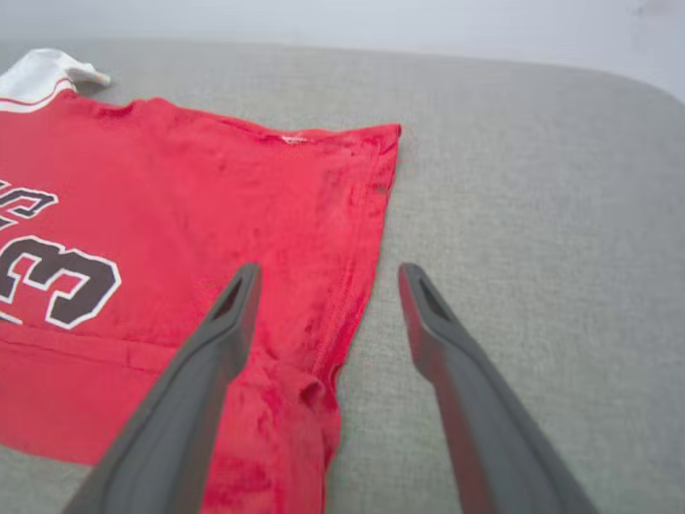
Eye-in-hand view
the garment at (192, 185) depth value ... 9 inches
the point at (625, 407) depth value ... 6 inches
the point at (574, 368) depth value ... 7 inches
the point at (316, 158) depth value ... 10 inches
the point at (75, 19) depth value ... 22 inches
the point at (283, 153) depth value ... 10 inches
